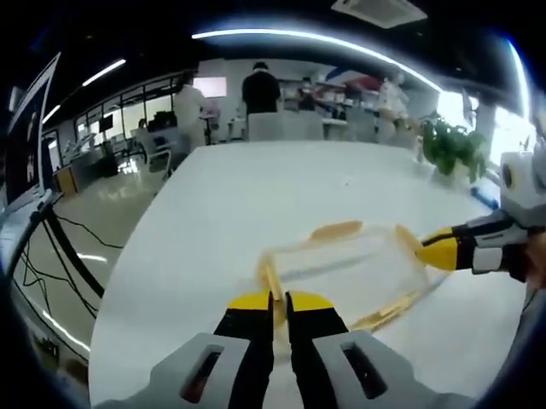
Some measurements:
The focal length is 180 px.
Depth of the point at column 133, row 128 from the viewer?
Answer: 2.9 meters
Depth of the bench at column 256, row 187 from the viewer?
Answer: 0.4 meters
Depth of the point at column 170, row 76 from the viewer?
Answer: 2.8 meters
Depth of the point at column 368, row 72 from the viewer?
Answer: 3.4 meters
